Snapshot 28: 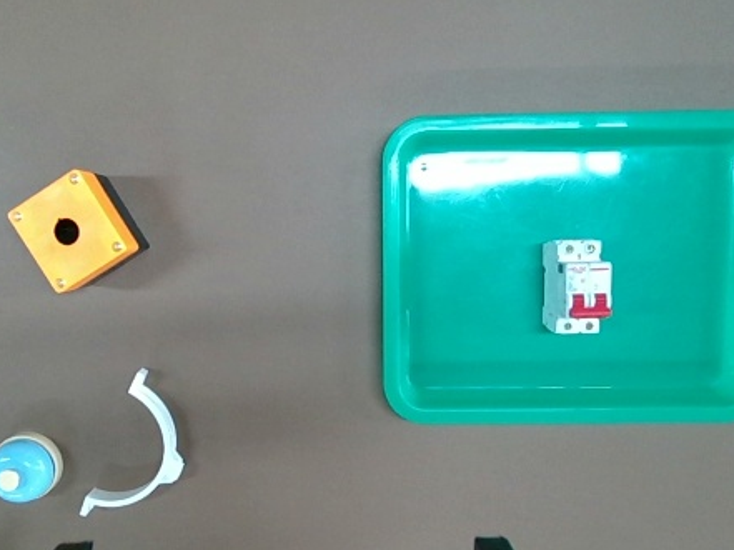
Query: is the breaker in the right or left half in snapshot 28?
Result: right
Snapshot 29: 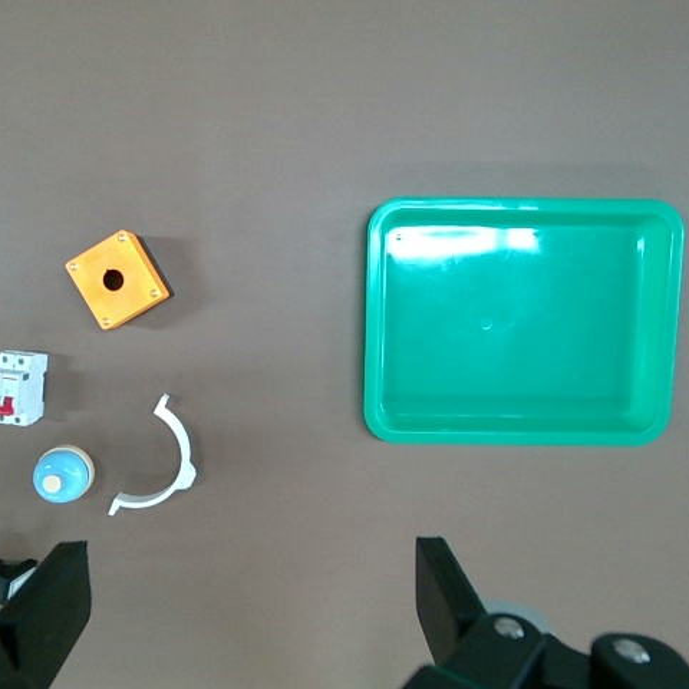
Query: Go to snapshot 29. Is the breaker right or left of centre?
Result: left
